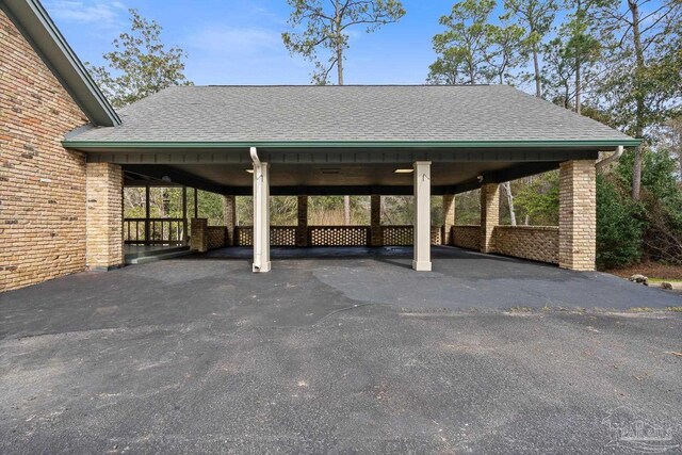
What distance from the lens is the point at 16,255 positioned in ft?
17.3

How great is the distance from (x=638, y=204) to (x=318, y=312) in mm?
11881

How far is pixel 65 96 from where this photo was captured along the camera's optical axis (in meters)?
6.30

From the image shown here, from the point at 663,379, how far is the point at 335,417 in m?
2.72

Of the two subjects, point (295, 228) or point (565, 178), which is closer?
point (565, 178)

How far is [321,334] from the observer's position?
3.44 meters

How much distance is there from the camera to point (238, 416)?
204cm

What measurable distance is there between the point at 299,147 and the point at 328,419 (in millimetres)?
5244

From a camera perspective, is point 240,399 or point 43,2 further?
point 43,2

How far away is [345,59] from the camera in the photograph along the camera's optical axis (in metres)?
17.8

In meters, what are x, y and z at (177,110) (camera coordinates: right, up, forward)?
(-4.36, 3.13, 8.11)

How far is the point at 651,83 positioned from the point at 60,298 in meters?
16.6

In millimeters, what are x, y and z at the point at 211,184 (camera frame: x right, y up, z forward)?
(-5169, 1702, 12133)

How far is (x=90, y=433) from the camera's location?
188 centimetres

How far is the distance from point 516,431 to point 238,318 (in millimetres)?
3198

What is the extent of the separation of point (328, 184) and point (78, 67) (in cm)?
865

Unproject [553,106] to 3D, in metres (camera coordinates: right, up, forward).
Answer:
(5.95, 3.40, 8.51)

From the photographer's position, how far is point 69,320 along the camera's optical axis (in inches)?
152

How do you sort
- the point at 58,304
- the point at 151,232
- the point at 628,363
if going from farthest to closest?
1. the point at 151,232
2. the point at 58,304
3. the point at 628,363

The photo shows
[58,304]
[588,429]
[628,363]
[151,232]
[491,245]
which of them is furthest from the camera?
[151,232]

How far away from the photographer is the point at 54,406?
2146 millimetres

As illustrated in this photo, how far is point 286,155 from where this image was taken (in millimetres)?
6816

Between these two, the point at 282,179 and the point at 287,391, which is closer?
the point at 287,391
